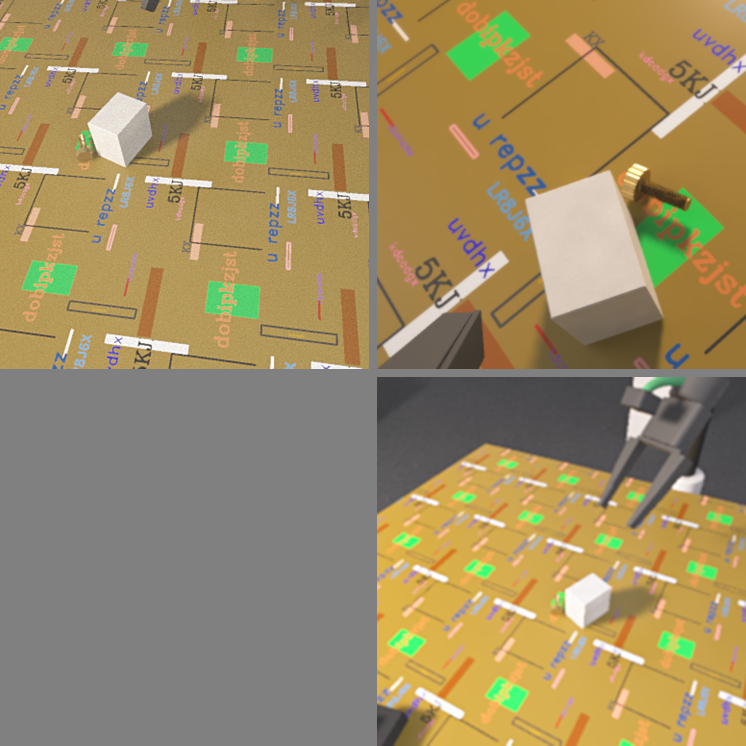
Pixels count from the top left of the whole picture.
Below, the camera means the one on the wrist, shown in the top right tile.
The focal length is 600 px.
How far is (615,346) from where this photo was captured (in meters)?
0.29

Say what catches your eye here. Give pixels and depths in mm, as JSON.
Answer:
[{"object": "block", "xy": [592, 260], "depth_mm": 251}, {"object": "bolt", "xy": [643, 187], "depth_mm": 307}]

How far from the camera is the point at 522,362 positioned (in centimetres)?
29.9

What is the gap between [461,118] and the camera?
0.38 meters

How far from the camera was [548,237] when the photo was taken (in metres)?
0.26

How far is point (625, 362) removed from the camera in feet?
0.93

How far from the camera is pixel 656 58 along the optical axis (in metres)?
0.36
